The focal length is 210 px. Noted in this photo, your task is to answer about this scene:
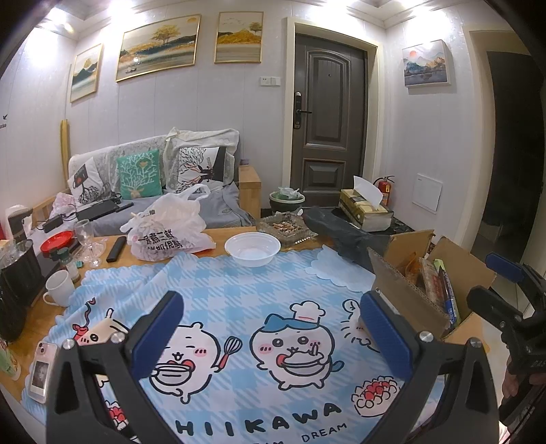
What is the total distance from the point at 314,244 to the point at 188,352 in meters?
0.459

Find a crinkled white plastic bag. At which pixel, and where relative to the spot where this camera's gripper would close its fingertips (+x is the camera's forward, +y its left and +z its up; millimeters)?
(170,229), offset (320, 238, 39)

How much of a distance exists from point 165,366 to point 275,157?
1767mm

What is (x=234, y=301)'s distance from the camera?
1.307 ft

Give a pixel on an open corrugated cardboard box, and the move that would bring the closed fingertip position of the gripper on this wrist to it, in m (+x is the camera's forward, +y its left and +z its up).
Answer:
(385, 273), offset (0.105, -0.146, -0.019)

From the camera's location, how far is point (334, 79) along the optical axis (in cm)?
168.4

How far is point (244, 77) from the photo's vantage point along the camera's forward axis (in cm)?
141.2

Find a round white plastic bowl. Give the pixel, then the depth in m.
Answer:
(253, 248), 0.571 m

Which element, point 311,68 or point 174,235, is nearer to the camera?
point 174,235

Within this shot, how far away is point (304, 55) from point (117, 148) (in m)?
1.959

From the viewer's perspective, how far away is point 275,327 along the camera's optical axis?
344mm

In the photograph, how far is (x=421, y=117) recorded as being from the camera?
1290mm

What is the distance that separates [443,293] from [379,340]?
0.253 meters

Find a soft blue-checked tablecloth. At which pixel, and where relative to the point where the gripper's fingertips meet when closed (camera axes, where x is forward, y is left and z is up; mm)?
[239, 290], offset (299, 70, -90)

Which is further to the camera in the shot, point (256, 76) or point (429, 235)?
point (256, 76)

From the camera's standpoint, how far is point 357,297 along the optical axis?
409mm

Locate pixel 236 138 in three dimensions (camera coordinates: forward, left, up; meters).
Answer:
(1.524, 0.282, 0.737)

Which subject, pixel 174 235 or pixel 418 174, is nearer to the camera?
pixel 174 235

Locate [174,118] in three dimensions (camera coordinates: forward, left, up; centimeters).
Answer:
(144.3, 83.0, 95.3)

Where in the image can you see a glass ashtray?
(286, 228)

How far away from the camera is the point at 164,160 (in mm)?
1450

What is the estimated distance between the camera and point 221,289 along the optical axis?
42.8 cm
